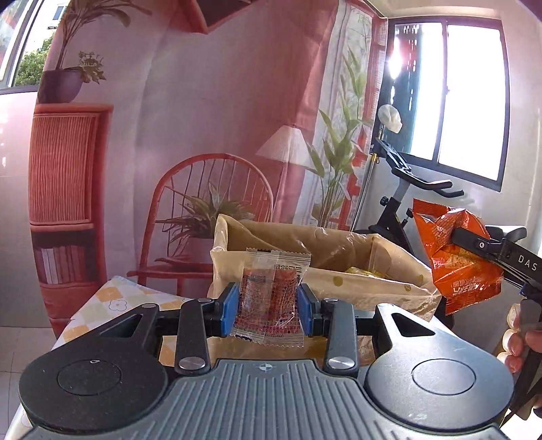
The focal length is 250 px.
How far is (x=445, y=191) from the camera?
1.162 metres

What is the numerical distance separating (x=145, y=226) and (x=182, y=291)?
244 millimetres

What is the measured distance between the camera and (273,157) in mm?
775

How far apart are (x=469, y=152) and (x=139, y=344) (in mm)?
1746

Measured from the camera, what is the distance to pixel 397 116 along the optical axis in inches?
56.83

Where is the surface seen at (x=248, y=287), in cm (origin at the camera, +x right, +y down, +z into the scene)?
(-1.0, 3.3, 14.1)

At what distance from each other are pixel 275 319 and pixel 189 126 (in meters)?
0.588

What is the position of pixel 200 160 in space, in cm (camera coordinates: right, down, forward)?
(-17.4, -18.2, 63.9)

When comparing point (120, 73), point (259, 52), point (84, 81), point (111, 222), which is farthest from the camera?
point (259, 52)

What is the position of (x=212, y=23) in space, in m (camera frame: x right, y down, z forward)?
(-0.144, -0.549, 0.498)

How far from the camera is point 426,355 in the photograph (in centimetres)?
5.6

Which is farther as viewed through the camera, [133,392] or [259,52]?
[259,52]

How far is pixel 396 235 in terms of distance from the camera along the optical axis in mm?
1221

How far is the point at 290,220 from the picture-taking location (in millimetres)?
920

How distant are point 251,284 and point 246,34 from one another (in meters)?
0.723

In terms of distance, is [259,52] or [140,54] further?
[259,52]

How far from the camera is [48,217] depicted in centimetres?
43.2

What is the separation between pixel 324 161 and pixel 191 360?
0.933 m

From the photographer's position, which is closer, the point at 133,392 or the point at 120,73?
the point at 133,392

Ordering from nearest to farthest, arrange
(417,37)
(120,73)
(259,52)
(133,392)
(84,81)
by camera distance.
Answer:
(133,392) < (84,81) < (120,73) < (259,52) < (417,37)

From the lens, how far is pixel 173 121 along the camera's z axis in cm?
55.9

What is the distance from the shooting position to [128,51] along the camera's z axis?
41.7 cm

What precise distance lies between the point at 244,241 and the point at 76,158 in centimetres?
43.3
